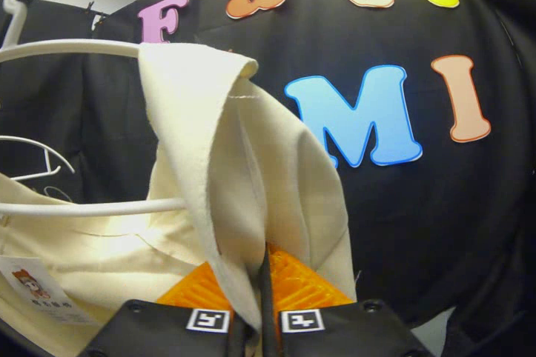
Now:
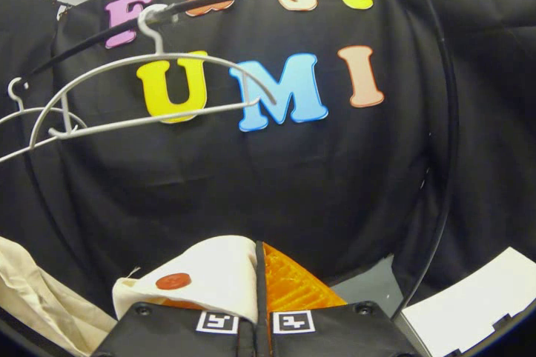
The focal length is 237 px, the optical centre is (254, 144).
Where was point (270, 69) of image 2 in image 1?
[342, 89]
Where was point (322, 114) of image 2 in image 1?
[415, 154]
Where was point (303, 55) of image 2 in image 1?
[387, 67]
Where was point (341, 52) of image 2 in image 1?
[435, 65]
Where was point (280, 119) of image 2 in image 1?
[355, 161]
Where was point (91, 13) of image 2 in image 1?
[125, 22]
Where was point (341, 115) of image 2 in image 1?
[437, 155]
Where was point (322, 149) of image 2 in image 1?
[409, 205]
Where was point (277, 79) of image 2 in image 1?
[352, 102]
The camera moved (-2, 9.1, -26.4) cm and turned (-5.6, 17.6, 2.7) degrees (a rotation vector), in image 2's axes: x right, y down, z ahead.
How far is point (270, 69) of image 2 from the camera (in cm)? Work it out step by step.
Match in image 1: (342, 89)
Lens distortion: too large to triangulate
Estimated depth ≈ 88.6 cm
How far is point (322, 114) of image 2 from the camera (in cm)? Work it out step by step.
Match in image 1: (415, 154)
Lens distortion: too large to triangulate
Estimated depth ≈ 90.1 cm
